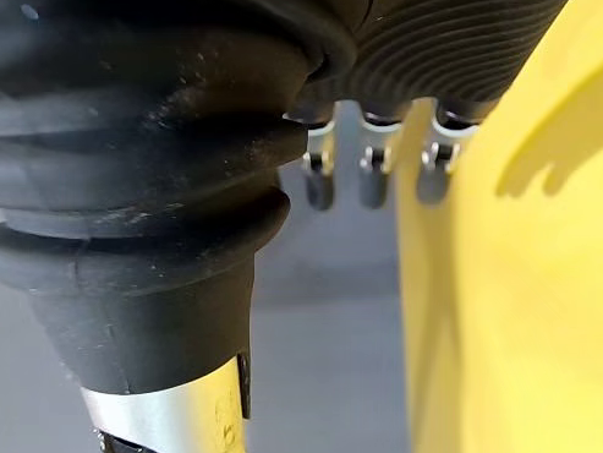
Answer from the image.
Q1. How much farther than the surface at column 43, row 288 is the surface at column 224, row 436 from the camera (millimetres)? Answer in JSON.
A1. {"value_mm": 21}

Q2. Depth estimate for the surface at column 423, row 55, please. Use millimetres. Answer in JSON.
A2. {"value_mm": 77}

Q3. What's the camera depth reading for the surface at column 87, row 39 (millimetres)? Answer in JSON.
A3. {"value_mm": 44}

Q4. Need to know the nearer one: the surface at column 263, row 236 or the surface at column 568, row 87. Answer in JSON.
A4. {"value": "surface at column 263, row 236"}

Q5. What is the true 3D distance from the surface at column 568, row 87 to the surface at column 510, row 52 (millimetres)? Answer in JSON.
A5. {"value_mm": 124}

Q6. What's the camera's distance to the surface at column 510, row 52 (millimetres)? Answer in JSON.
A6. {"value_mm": 76}

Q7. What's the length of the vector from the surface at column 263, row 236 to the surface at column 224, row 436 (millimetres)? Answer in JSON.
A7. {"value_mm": 49}

